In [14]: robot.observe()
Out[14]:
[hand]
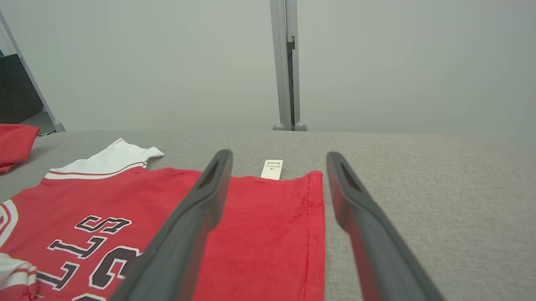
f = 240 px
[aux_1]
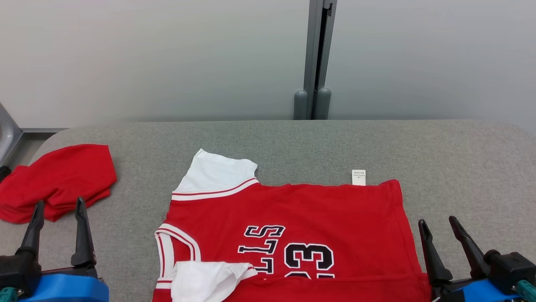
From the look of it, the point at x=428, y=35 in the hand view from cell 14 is 55cm from the camera.
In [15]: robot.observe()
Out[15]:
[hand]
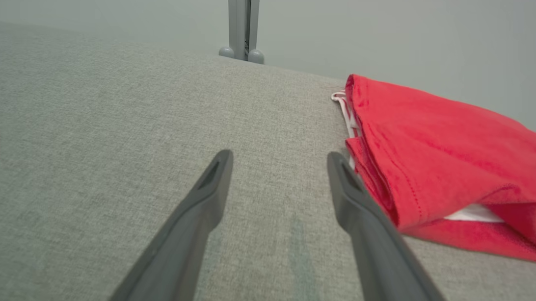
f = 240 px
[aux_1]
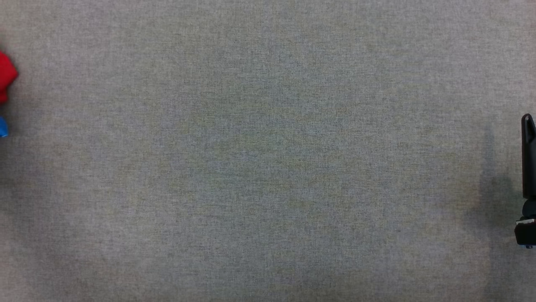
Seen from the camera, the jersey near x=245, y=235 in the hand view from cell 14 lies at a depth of 25cm.
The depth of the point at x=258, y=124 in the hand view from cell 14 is 80cm.
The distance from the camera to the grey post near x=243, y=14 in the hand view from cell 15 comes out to 52cm.
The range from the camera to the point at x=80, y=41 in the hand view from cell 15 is 29cm.
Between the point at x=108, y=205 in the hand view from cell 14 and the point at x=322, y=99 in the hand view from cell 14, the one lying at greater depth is the point at x=322, y=99 in the hand view from cell 14.
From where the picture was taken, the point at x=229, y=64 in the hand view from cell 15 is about 29cm away.
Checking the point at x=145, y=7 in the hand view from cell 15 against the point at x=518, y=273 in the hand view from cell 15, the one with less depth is the point at x=518, y=273 in the hand view from cell 15.
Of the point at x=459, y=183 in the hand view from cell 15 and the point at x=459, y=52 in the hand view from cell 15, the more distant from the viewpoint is the point at x=459, y=52 in the hand view from cell 15.
